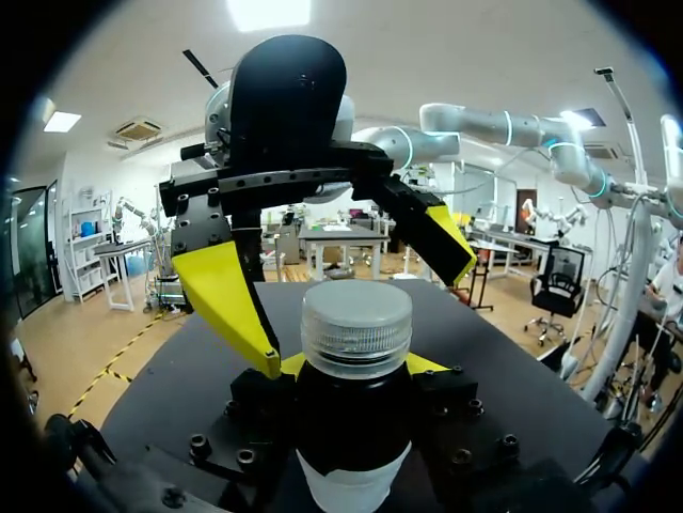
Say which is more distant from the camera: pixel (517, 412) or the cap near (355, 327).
pixel (517, 412)
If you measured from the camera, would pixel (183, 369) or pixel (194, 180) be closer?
pixel (194, 180)
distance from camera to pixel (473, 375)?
27.1 cm
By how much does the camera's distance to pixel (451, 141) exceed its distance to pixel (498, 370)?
16.7 cm
